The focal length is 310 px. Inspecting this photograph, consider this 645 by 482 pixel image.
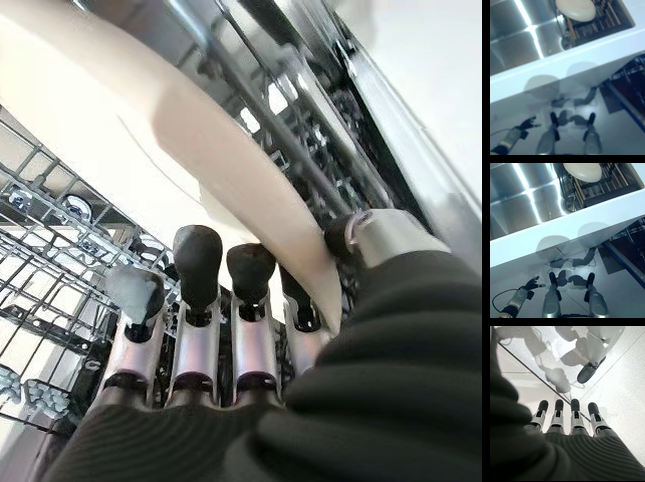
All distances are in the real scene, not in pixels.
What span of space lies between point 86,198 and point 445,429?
1.063 ft

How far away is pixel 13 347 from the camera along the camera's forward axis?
390mm

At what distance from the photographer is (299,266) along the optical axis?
8.4cm

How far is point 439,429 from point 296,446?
0.021 m

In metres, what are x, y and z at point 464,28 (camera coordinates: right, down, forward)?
(0.162, -0.155, 0.237)

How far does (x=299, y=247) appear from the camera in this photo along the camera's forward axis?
0.270 ft

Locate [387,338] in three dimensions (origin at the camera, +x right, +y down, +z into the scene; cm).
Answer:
(2.6, 1.8, 5.8)

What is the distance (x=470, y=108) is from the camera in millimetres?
209

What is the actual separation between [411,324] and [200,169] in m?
0.052

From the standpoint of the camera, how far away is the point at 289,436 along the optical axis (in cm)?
5.1

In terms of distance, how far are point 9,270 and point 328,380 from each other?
0.442m

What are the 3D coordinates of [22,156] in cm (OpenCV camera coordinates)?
(-20.2, -7.8, 27.1)

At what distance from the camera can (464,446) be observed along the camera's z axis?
0.144 ft

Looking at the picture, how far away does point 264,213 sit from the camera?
77 millimetres

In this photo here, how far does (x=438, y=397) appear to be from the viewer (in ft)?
0.156

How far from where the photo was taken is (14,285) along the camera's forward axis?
38.3cm

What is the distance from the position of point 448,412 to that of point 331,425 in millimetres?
16

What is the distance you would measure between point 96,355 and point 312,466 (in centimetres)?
48.3
